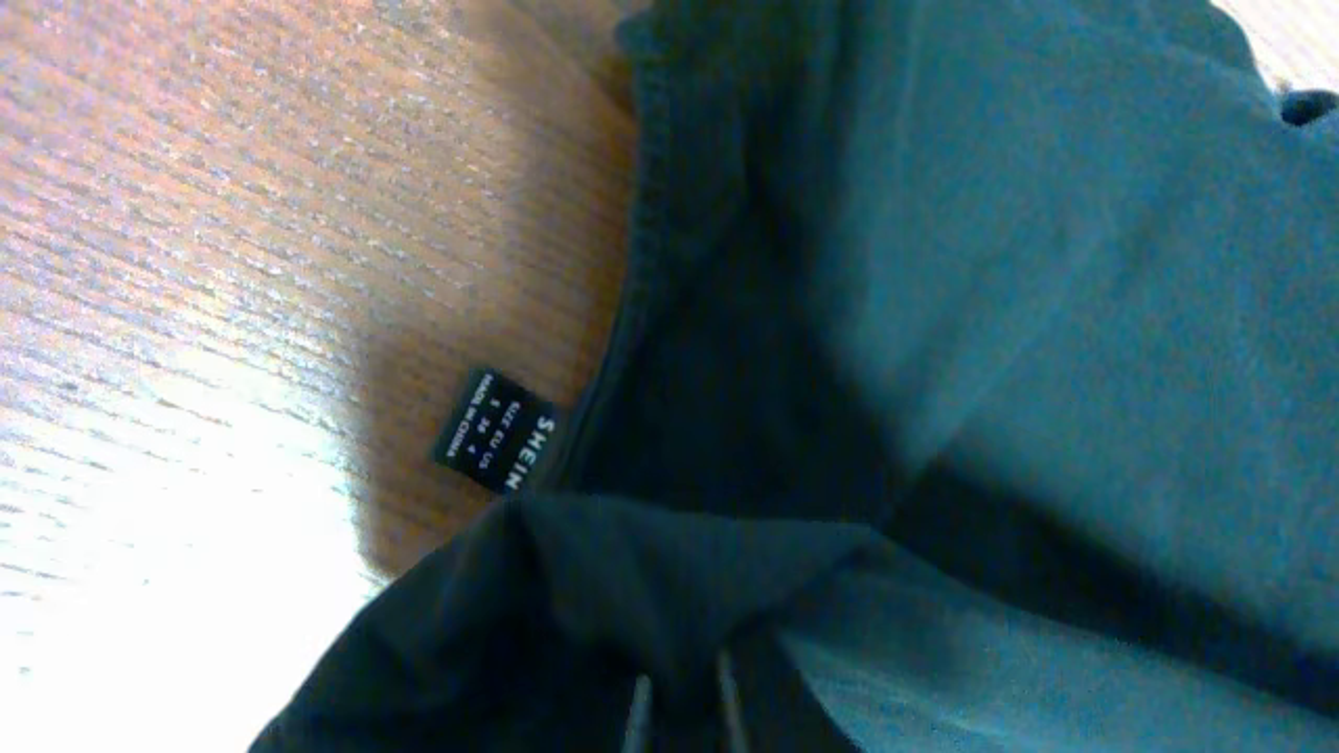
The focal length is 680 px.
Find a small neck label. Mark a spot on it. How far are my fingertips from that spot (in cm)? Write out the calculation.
Where the fingertips would meet: at (668, 618), depth ≈ 9.5 cm
Small neck label: at (490, 448), depth ≈ 13.4 cm
Ahead = object depth − fingertip depth = 13.4 − 9.5 = 3.9 cm
Right of the fingertips ≈ -3.5 cm
Down from the fingertips ≈ -2.0 cm
Total distance = √(ahead² + right² + down²) = √(3.9² + (-3.5)² + (-2.0)²) = 5.6 cm
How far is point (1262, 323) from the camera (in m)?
0.199
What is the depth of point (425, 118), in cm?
12.8
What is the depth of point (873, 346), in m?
0.157
